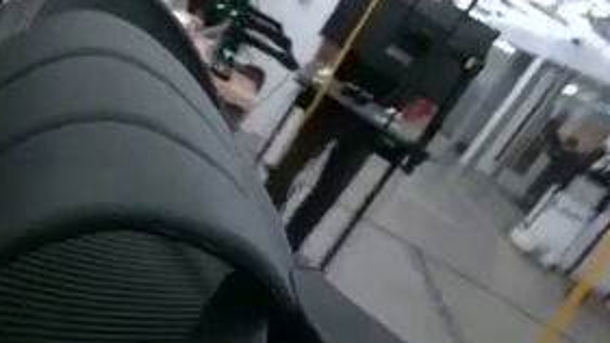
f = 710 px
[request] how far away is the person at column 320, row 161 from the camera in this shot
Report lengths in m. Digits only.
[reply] 3.181
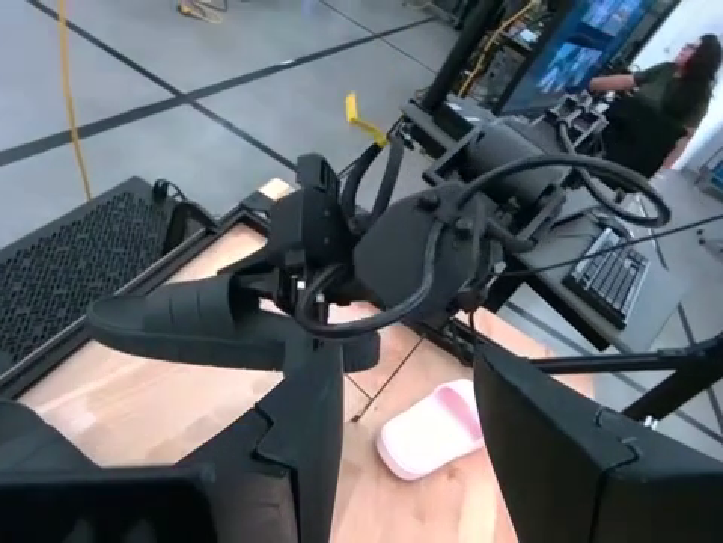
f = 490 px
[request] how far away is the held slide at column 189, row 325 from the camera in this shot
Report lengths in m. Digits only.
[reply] 0.371
